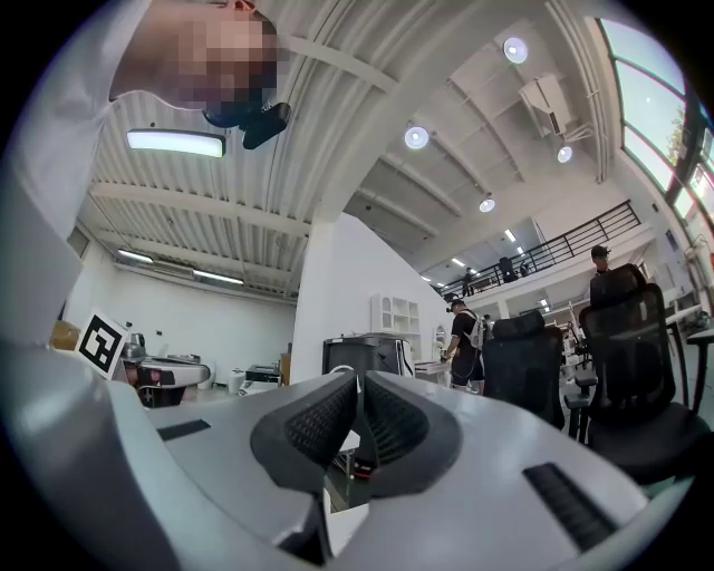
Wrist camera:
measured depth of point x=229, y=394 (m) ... 2.924
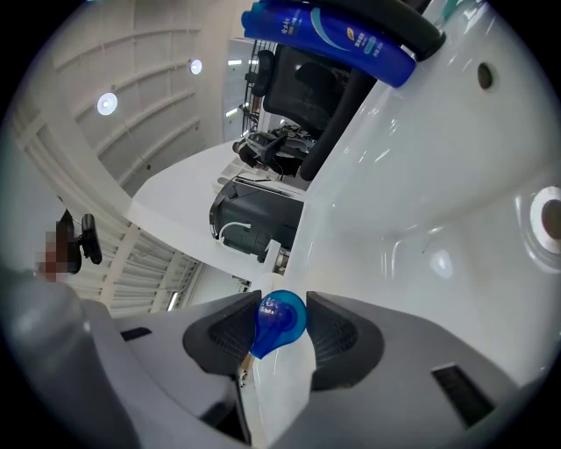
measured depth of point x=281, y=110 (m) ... 0.761
